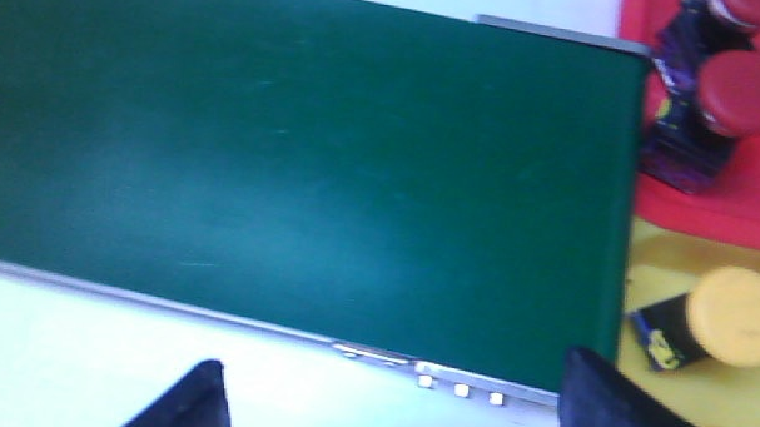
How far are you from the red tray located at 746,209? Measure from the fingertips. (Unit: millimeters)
276 millimeters
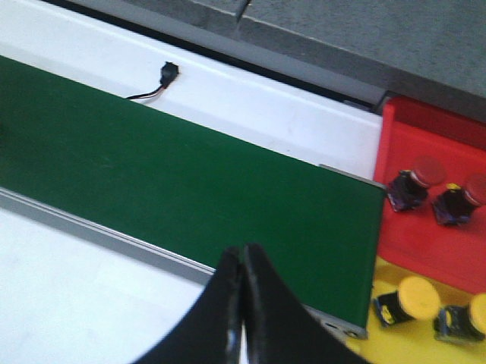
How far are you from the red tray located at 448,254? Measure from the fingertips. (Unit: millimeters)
412 millimeters
